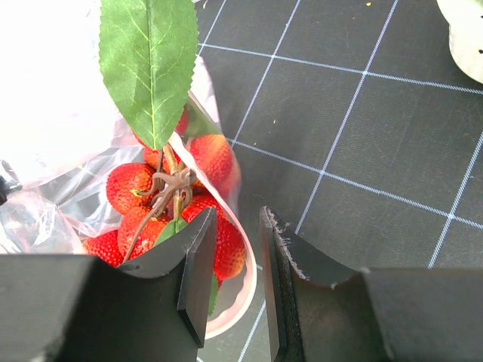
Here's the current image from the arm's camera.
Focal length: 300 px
Operator: Find: distance between gripper tips and the green leaf @ <148, 45>. (in meters) Just the number.
Robot: 0.087
Operator: Work out how far left or right the white fruit basket @ <463, 14> is from the claw. (in meters) Just the number. Positive means left.
Robot: -0.140
Operator: If the gripper moves 0.2 meters in the direction it points, is it still short of the white fruit basket @ <463, 14>, or not? (yes/no)
Robot: No
